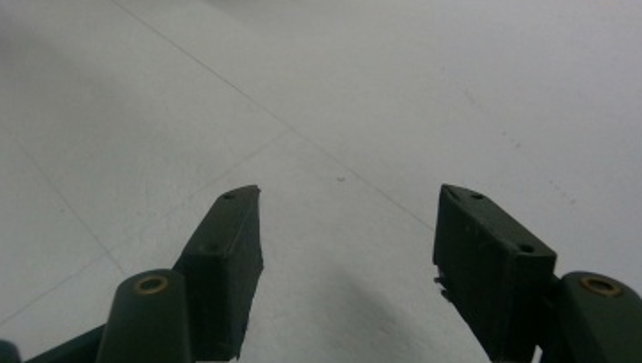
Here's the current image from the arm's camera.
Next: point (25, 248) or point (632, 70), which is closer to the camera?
point (25, 248)
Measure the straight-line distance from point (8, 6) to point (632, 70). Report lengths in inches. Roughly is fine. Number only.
15
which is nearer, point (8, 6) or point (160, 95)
point (160, 95)
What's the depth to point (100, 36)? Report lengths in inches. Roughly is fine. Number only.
9
